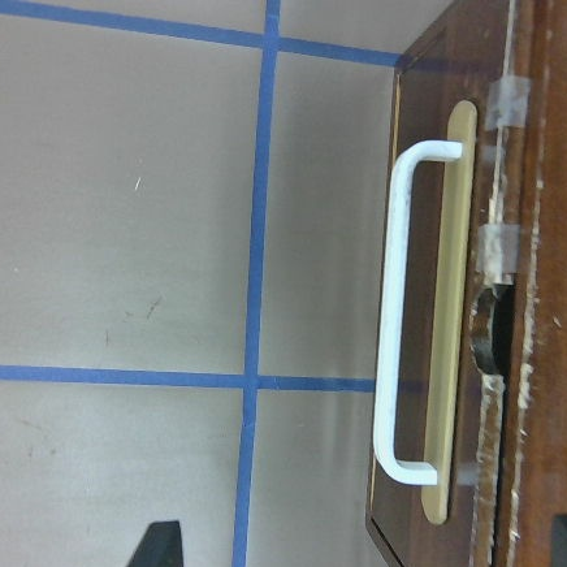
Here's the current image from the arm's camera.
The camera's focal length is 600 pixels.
| measured fingertip distance to the handle | 144 millimetres |
